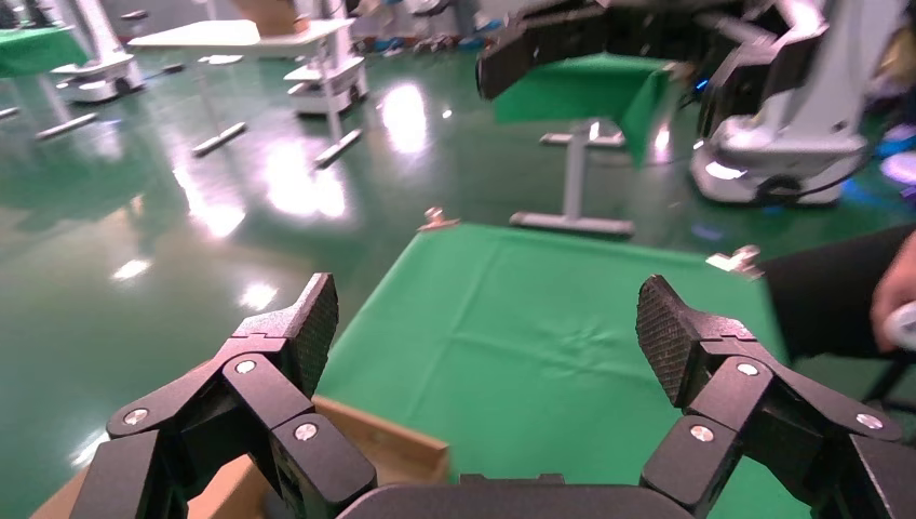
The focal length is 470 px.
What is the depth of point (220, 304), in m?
1.66
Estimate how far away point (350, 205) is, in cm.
214.2
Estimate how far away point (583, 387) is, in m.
0.54
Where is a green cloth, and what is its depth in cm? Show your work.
Pixel: (36, 49)
Edges: (42, 29), (43, 71)
Size in the image = √((43 − 42)² + (71 − 29)²) = 42 px
True size ≈ 27.8 cm
Distance = focal length × true size / size in the image = 470 × 27.8 / 42 = 311.1 cm
